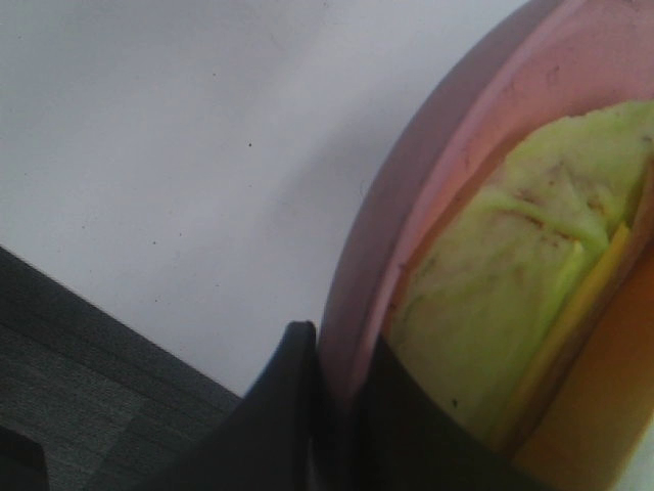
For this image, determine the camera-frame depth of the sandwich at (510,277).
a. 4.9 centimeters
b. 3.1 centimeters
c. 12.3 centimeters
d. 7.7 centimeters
c.
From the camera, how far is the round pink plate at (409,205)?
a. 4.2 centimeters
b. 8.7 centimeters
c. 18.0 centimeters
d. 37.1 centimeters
b.
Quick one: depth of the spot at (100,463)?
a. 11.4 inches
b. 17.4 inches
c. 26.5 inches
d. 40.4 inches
d.
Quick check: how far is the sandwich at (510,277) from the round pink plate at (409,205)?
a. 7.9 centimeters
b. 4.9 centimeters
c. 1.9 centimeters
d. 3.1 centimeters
b.
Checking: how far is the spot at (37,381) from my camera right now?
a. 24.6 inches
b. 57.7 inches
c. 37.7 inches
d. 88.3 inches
c.
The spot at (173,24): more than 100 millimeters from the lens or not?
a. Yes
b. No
a.
